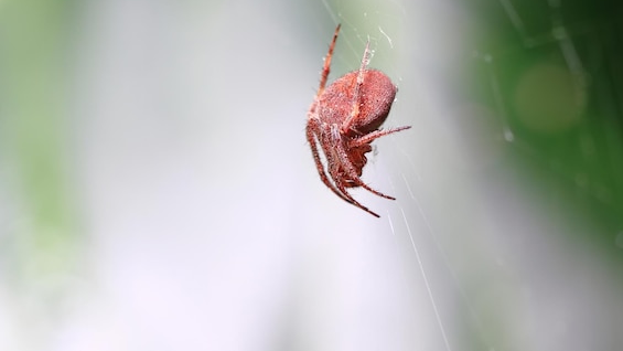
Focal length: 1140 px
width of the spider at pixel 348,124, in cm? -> About 1cm.
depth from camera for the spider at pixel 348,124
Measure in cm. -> Estimated at 11cm.
